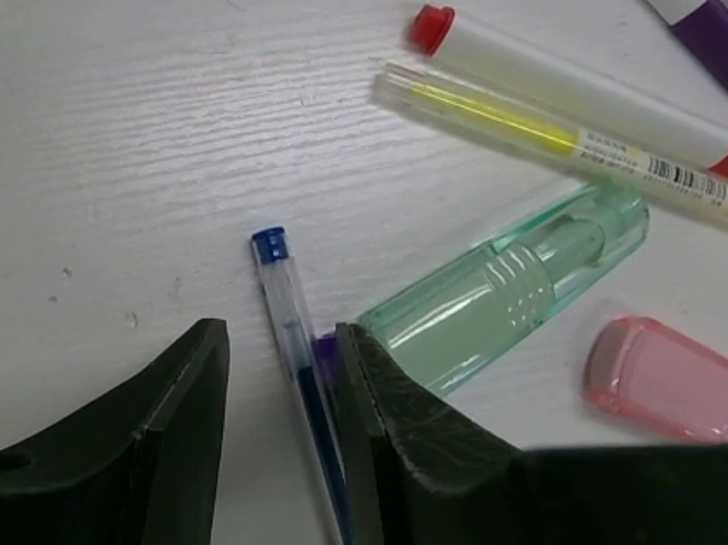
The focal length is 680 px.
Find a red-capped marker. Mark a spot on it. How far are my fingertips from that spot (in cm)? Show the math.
Where the fingertips would meet: at (279, 334), depth ~ 14.9 cm
Red-capped marker: at (457, 42), depth ~ 17.2 cm
Forward = object depth - fingertip depth = 17.2 - 14.9 = 2.3 cm
Right of the fingertips ~ 4.4 cm
Down from the fingertips ~ -7.2 cm
Total distance = sqrt(forward**2 + right**2 + down**2) = sqrt(2.3**2 + 4.4**2 + (-7.2)**2) = 8.7 cm
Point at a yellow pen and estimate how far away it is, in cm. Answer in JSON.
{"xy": [514, 121], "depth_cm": 17.5}
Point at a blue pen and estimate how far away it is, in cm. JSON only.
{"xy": [287, 310], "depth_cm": 16.7}
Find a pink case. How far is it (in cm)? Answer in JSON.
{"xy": [652, 376], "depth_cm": 17.2}
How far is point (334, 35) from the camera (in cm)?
17.3
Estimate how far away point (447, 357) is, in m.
0.163
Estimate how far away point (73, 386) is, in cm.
15.9
